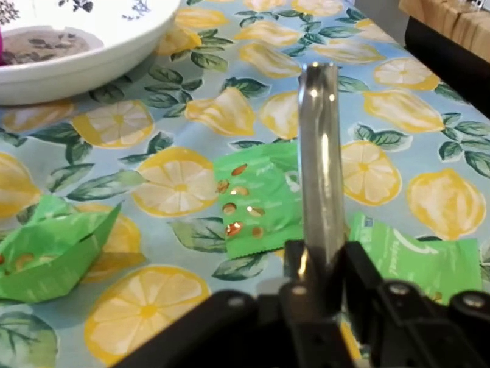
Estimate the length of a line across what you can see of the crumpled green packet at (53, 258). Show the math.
Real size ~ 5.0 cm
Edge pixels: (18, 228), (79, 281)
Size in the image = sqrt((79 - 18)**2 + (281 - 228)**2) = 81 px
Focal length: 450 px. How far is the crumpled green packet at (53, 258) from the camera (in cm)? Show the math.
Distance = focal length * real size / size in the image = 450 * 5.0 / 81 = 27.8 cm
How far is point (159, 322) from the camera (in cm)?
27.9
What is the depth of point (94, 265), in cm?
30.8
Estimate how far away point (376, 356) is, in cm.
12.9
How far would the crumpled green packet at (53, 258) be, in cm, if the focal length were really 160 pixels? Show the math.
Distance = focal length * real size / size in the image = 160 * 5.0 / 81 = 9.9 cm
